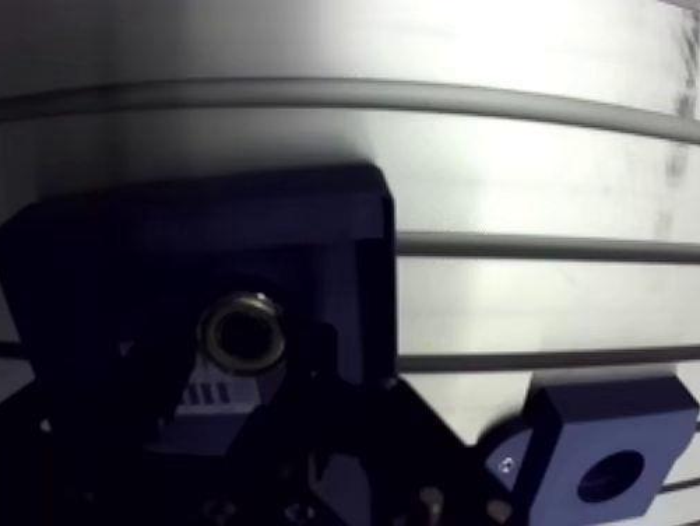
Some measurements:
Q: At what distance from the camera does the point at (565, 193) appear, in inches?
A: 6.9 inches.
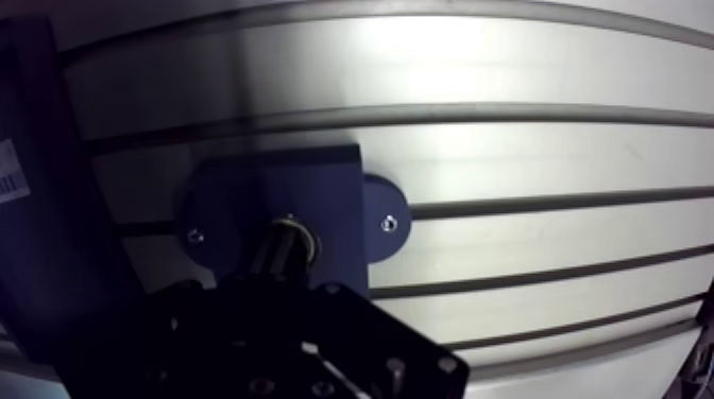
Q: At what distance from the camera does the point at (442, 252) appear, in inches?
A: 8.4 inches.
